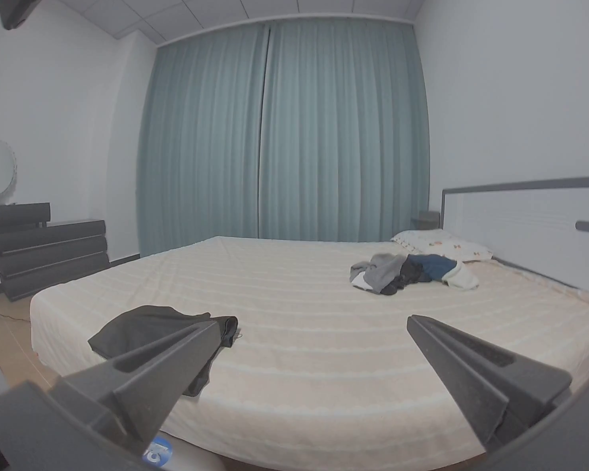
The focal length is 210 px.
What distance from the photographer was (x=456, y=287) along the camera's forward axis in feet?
2.130

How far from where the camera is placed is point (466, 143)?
1105 millimetres

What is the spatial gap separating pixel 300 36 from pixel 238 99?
39.23 inches

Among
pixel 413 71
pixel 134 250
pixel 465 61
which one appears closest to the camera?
pixel 465 61

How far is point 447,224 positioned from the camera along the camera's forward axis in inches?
54.61

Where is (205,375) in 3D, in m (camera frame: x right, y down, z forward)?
(-0.165, 0.257, 0.327)

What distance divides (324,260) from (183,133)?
2075 mm

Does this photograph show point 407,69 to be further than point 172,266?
Yes

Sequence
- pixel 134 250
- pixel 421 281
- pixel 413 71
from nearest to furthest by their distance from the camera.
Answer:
pixel 421 281, pixel 413 71, pixel 134 250

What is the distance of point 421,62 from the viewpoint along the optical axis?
1.508m

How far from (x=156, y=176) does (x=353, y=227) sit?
89.40 inches

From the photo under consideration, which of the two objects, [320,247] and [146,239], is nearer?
[320,247]

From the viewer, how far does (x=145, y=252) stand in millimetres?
2274

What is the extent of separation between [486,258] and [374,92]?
1.760 metres

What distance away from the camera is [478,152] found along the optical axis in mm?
995

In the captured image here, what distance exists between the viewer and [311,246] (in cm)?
149.4

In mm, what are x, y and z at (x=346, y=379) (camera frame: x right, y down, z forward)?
(91, 265, 331)

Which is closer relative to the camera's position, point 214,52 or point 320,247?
point 320,247

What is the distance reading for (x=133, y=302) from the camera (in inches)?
21.49

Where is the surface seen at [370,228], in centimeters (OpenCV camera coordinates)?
(72.4, -5.8, 188.7)

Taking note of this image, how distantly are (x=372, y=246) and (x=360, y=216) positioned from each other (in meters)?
0.489

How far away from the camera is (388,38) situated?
1522 mm

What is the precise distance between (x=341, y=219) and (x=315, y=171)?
509 millimetres
